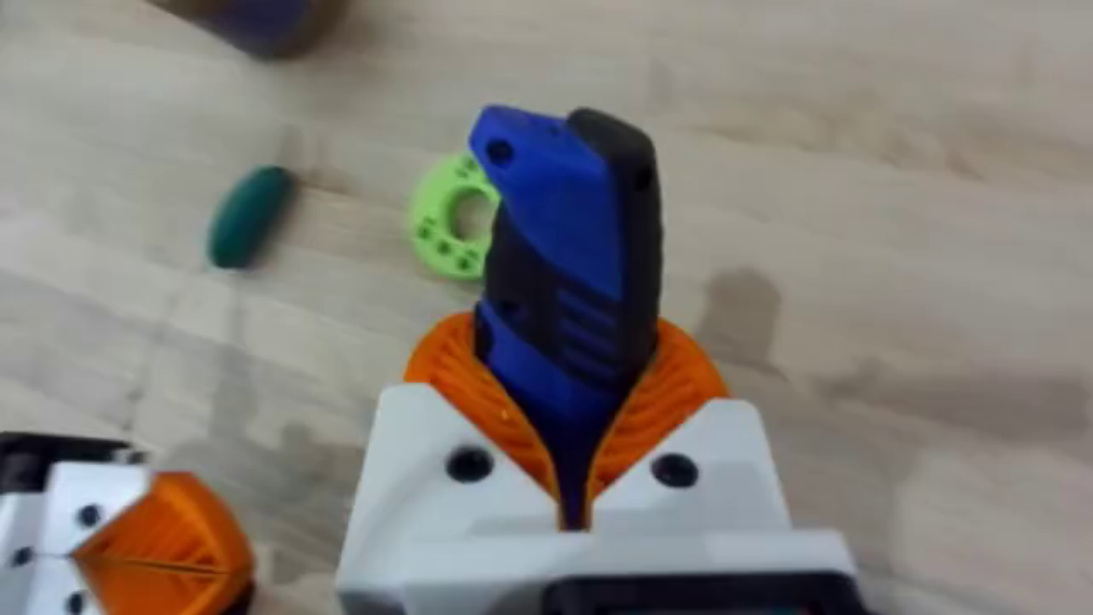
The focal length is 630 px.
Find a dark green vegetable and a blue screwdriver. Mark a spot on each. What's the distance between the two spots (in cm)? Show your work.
Dark green vegetable: pixel (251, 216), depth ≈ 46.3 cm
Blue screwdriver: pixel (572, 240), depth ≈ 14.3 cm
Gap across the image ≈ 23.3 cm
Depth gap = 46.3 - 14.3 = 32.0 cm
Distance = √(gap across the image² + depth gap²) = √(23.3² + 32.0²) = 39.6 cm
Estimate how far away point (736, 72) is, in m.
0.406
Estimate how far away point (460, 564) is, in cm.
9.5
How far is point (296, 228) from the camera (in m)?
0.485
